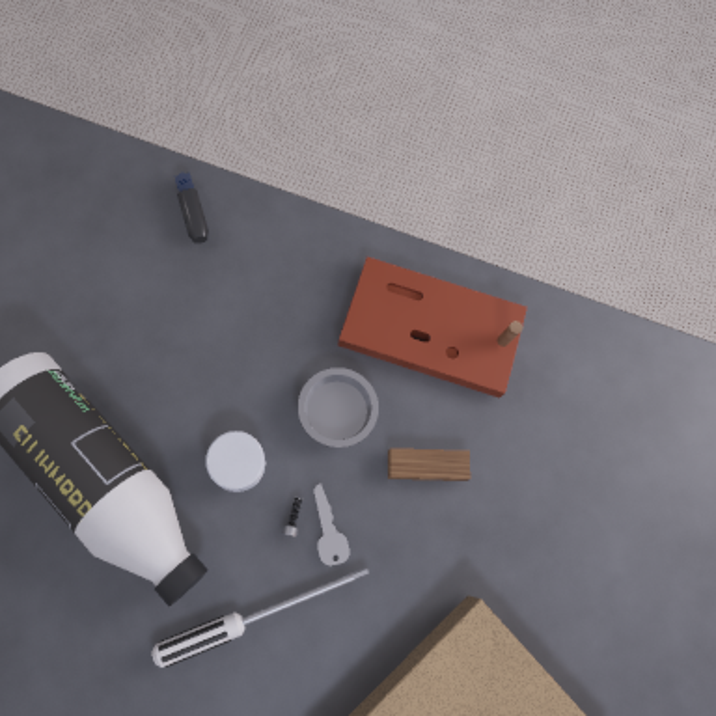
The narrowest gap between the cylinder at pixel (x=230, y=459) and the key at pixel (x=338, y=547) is 3.5 cm.
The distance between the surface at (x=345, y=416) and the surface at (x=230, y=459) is 8.3 cm.
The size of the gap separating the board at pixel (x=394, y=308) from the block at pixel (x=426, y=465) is 4.4 cm.
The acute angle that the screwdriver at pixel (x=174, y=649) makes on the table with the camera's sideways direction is 22 degrees.
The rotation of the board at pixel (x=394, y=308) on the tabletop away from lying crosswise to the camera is 17 degrees.
